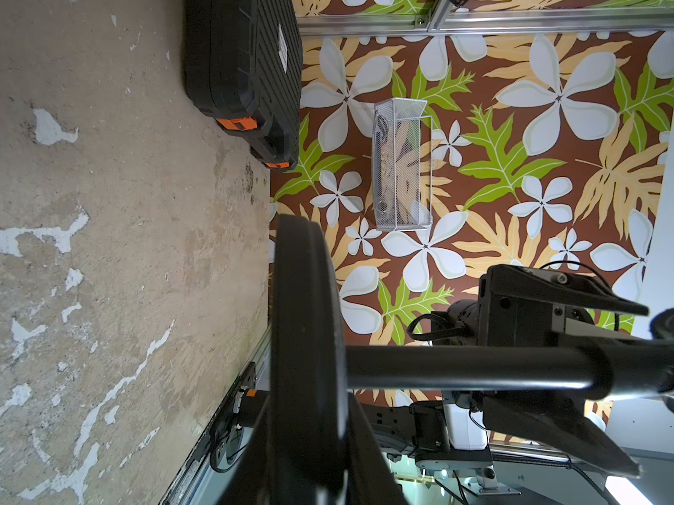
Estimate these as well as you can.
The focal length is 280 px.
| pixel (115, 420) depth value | 246 millimeters. |
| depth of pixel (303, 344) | 70 millimeters. |
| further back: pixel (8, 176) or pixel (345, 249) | Pixel (345, 249). |
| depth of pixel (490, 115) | 727 millimeters. |
